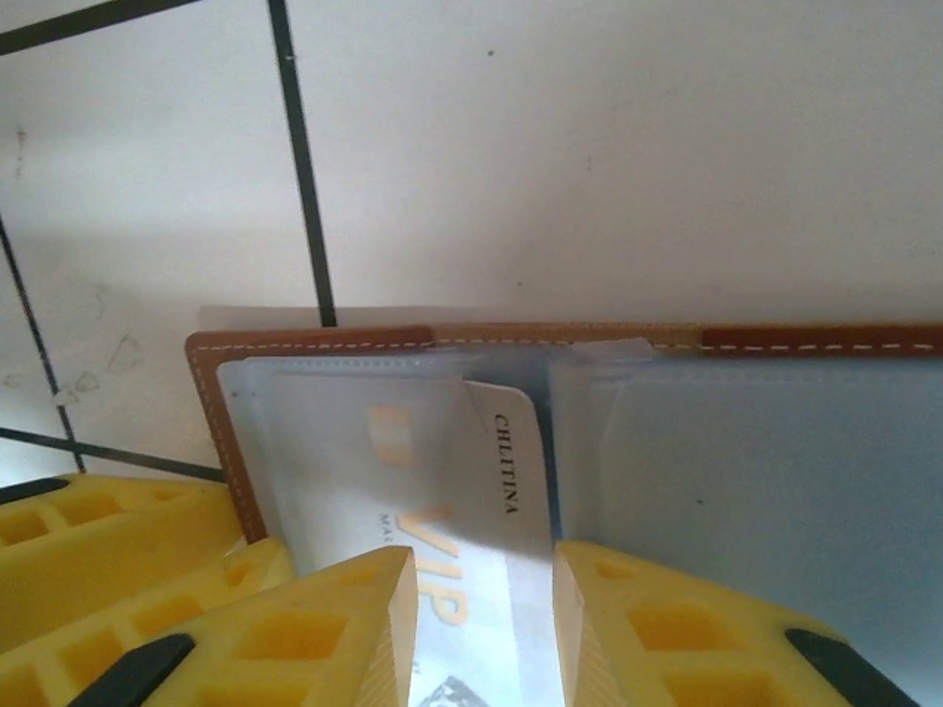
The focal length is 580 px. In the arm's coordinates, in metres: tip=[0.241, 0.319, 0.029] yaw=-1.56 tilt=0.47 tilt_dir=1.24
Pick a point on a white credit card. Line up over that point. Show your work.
White credit card: pixel (428, 464)
Spot straight below the gripper: (492, 562)
Offset right in the image ≈ -0.011 m
Offset up in the image ≈ 0.015 m
Image right, in the arm's axes = (cos(yaw), sin(yaw)) = (cos(-1.56), sin(-1.56)) = (0.011, -1.000)
Image up, in the arm's axes = (-sin(yaw), cos(yaw)) = (1.000, 0.011)
Move = offset right × image right + offset up × image up = -0.011 × (0.011, -1.000) + 0.015 × (1.000, 0.011) = (0.015, 0.011) m
New position = tip + move = (0.241, 0.319) + (0.015, 0.011) = (0.256, 0.330) m
Distance to move = √(0.015² + 0.011²) = 0.019 m
Already lined up (within 0.02 m)? 0.019 < 0.02, so yes
